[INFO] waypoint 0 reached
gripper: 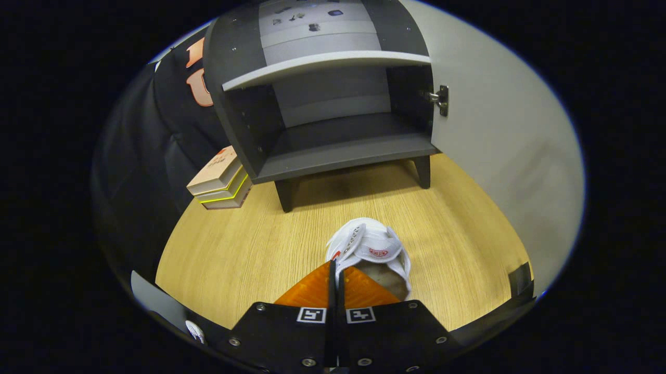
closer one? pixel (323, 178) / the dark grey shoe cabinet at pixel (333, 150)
The dark grey shoe cabinet at pixel (333, 150).
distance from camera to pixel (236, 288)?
22.2 cm.
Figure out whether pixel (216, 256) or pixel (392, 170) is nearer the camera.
Pixel (216, 256).
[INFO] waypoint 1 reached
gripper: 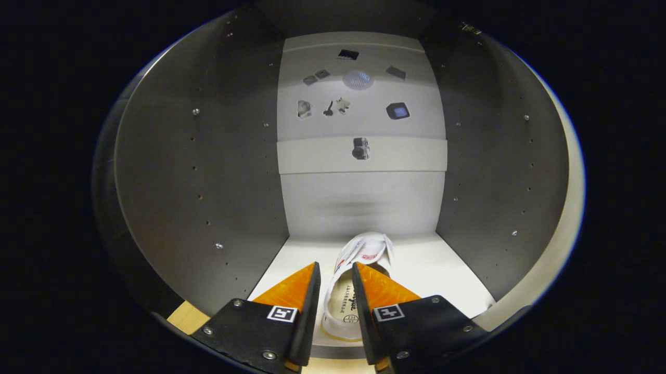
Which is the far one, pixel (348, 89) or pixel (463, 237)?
Pixel (348, 89).
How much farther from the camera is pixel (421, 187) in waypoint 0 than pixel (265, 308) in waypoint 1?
27.5 cm.
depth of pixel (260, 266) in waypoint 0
25.7 cm.
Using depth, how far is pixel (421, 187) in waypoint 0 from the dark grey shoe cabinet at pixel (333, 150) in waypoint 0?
20.7 cm.
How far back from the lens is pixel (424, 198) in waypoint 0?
31.1 cm.
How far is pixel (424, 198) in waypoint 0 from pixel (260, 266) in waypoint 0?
34.5 cm.
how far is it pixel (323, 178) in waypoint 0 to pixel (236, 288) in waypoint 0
35.0 cm.
